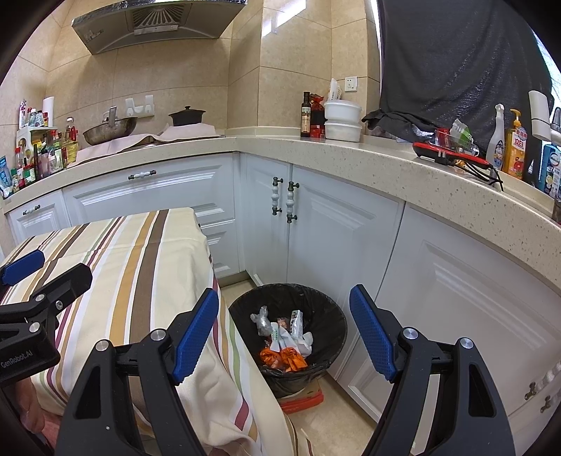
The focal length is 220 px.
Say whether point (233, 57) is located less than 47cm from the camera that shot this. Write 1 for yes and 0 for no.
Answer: 0
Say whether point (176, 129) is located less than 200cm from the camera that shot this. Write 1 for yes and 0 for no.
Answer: 1
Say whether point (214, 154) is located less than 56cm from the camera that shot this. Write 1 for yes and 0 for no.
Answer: 0
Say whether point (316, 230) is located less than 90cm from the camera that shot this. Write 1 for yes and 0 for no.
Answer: 1
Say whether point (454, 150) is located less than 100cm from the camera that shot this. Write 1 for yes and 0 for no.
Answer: 1
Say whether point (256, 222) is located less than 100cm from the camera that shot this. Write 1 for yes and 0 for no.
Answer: 1
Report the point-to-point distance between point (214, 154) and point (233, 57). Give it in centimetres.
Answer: 80.9cm.
